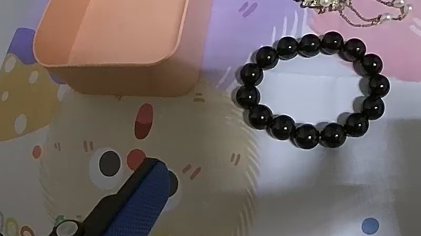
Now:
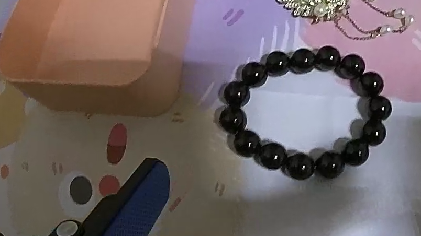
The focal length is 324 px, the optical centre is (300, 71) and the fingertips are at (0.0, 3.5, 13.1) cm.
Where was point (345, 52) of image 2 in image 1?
[347, 37]
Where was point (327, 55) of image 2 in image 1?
[331, 39]
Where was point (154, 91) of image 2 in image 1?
[179, 74]
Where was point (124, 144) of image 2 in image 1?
[151, 121]
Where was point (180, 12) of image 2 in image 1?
[201, 5]
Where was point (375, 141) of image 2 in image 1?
[374, 115]
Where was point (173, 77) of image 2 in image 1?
[195, 61]
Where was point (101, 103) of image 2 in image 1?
[131, 86]
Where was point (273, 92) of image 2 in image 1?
[283, 73]
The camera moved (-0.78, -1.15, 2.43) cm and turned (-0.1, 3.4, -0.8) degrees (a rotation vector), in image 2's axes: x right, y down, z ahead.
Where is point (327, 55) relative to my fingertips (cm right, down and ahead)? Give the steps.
In image 1: (331, 39)
Lens distortion: too large to triangulate
Estimated depth ≈ 19.3 cm
Right of the camera = (x - centre x) × depth / focal length = (327 - 300) × 19.3 / 324 = 1.6 cm
Down from the camera = (y - centre y) × depth / focal length = (55 - 71) × 19.3 / 324 = -1.0 cm
From the fingertips = (right, down, depth) - fingertips = (1.6, -1.0, 19.3) - (0.0, 3.5, 13.1) = (1.6, -4.5, 6.2) cm
Between the fingers? no
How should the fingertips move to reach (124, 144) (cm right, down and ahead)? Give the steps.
In image 1: (151, 121)
Lens distortion: too large to triangulate
Estimated depth ≈ 17.0 cm
Right of the camera ≈ -10.6 cm
Down from the camera ≈ 4.4 cm
From the fingertips = (right, down, depth) - fingertips = (-10.6, 4.4, 17.0) - (0.0, 3.5, 13.1) = (-10.6, 0.9, 3.9) cm
Between the fingers? no
